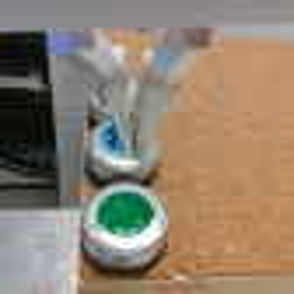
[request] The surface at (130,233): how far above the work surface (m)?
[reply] 0.035
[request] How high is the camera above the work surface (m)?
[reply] 0.272
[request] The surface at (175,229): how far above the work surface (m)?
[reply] 0.000
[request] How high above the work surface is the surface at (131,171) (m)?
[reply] 0.032
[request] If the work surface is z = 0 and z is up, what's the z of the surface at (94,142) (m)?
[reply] 0.041
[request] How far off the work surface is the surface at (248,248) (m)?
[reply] 0.000
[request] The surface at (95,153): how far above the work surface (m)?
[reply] 0.037
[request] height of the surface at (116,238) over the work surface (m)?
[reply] 0.034
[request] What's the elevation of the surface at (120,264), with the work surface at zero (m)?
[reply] 0.019
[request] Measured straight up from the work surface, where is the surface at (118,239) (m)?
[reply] 0.034
